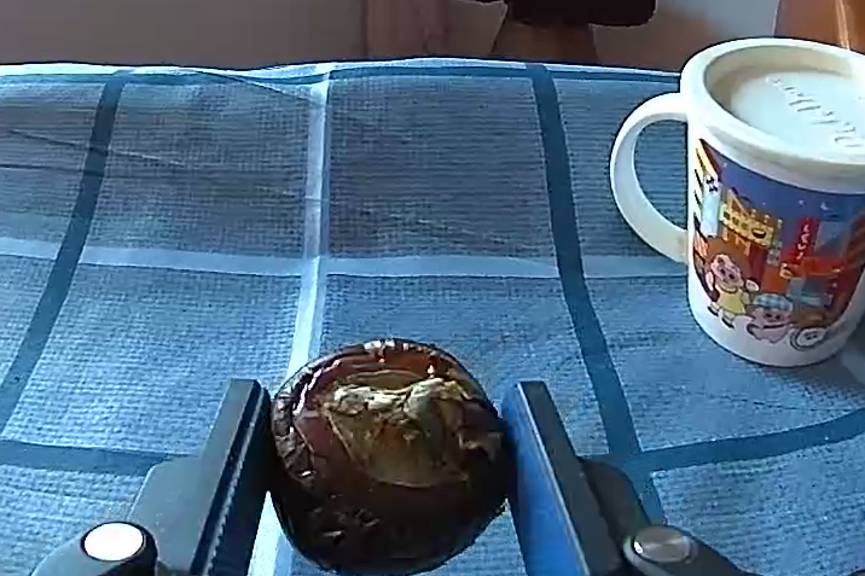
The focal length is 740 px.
Once the image is turned upside down by a half-turn rotation, is the dark small fruit @ (395,453) on the left or right of the printed white mug?
right

Assuming they are the same real size, which would fill more of this camera's frame, the printed white mug or the dark small fruit @ (395,453)?
the dark small fruit

Sweeping the dark small fruit @ (395,453) farther from the printed white mug: fingers go on which side of the dark small fruit @ (395,453), right or left, in the camera view?
right

Suppose a cable pulls the printed white mug and the dark small fruit @ (395,453) toward the lens at the same speed. Does the printed white mug arrive first?
no

If this picture were rotated 90 degrees counterclockwise, which of the printed white mug or the dark small fruit @ (395,453) would be further left?
the printed white mug

